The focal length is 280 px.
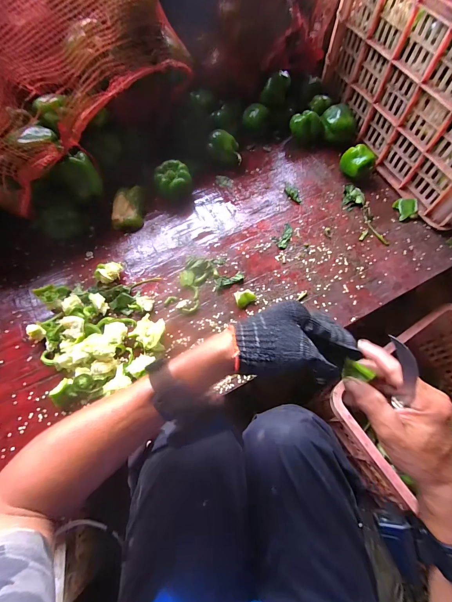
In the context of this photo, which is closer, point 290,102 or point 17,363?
point 17,363

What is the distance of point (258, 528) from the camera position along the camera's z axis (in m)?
0.383

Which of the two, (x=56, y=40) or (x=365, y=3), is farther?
(x=365, y=3)

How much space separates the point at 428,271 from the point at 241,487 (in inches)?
19.78

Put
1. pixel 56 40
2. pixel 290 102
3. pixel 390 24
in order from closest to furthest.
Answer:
pixel 56 40, pixel 390 24, pixel 290 102

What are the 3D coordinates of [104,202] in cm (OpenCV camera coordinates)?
(-25.2, -20.5, 58.8)

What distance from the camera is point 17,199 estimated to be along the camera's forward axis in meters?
0.484

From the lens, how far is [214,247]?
563mm

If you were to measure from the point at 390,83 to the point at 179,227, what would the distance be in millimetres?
496

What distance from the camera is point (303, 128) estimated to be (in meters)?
0.639

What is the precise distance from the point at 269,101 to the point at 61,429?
2.462 feet

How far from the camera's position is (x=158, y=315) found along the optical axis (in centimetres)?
50.7

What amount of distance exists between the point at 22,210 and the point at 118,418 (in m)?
0.435

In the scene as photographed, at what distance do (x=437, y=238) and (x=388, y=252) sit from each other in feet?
0.367

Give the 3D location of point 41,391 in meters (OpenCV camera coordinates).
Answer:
(-0.301, 0.148, 0.461)

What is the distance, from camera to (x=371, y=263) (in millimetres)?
548

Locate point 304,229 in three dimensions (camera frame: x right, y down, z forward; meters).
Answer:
(0.162, -0.146, 0.582)

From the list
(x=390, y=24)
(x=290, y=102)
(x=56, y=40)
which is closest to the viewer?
(x=56, y=40)

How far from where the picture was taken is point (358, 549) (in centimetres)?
36.5

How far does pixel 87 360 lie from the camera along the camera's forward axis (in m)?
0.457

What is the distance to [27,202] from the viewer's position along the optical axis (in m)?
0.491

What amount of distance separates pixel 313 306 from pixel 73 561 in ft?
1.982

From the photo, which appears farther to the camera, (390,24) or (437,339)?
(437,339)
